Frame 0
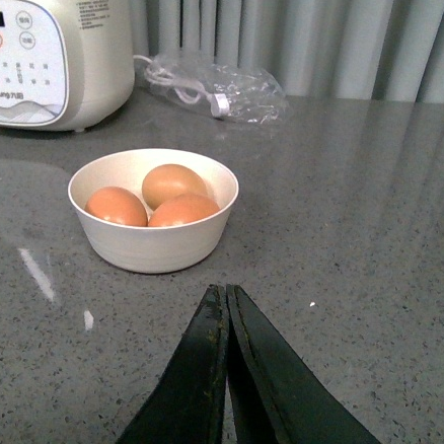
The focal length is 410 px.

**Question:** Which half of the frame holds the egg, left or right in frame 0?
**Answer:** Left

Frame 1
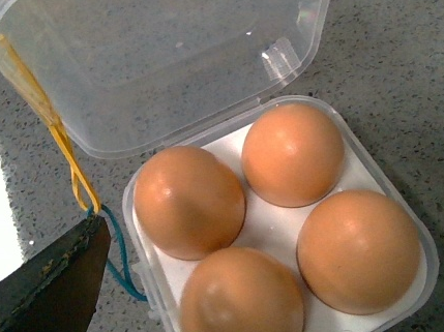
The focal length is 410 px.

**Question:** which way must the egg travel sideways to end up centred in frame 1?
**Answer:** Left

